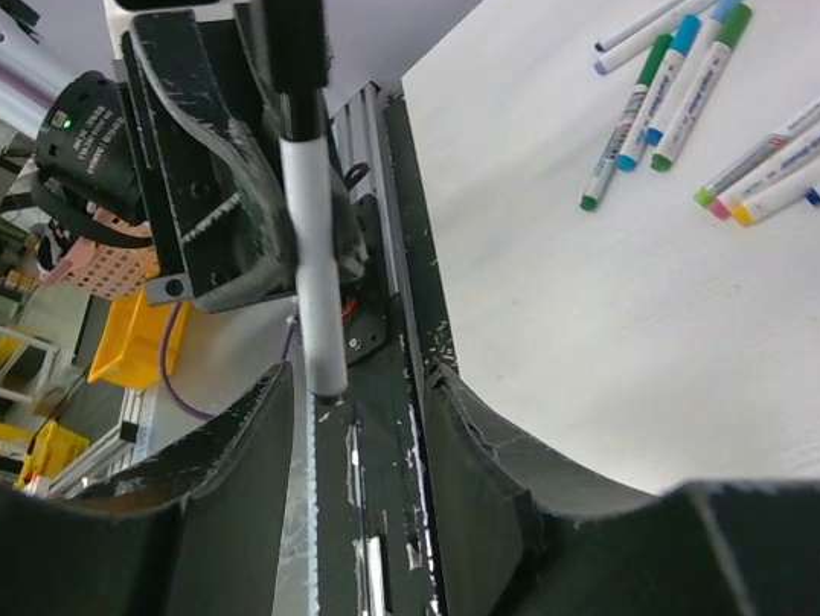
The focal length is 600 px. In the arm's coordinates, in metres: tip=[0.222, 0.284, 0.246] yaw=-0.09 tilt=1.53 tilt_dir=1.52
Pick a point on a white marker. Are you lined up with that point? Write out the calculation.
White marker: at (631, 153)
Spot straight below the gripper: (358, 371)
Offset right in the image ~ 0.035 m
Offset up in the image ~ 0.246 m
Image right, in the arm's axes = (cos(yaw), sin(yaw)) = (cos(-0.09), sin(-0.09)) = (0.996, -0.090)
Image up, in the arm's axes = (-sin(yaw), cos(yaw)) = (0.090, 0.996)
Move = offset right * image right + offset up * image up = 0.035 * (0.996, -0.090) + 0.246 * (0.090, 0.996) = (0.057, 0.242) m
Goal = tip + move = (0.222, 0.284) + (0.057, 0.242) = (0.279, 0.526) m
Distance to move = sqrt(0.057**2 + 0.242**2) = 0.249 m
Lined up (within 0.02 m)? 0.249 >= 0.02, so no
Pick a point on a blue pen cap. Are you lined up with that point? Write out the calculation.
Blue pen cap: at (689, 28)
Spot straight below the gripper: (358, 371)
Offset right in the image ~ 0.100 m
Offset up in the image ~ 0.326 m
Image right, in the arm's axes = (cos(yaw), sin(yaw)) = (cos(-0.09), sin(-0.09)) = (0.996, -0.090)
Image up, in the arm's axes = (-sin(yaw), cos(yaw)) = (0.090, 0.996)
Move = offset right * image right + offset up * image up = 0.100 * (0.996, -0.090) + 0.326 * (0.090, 0.996) = (0.129, 0.316) m
Goal = tip + move = (0.222, 0.284) + (0.129, 0.316) = (0.351, 0.600) m
Distance to move = sqrt(0.129**2 + 0.316**2) = 0.341 m
Lined up (within 0.02 m)? 0.341 >= 0.02, so no
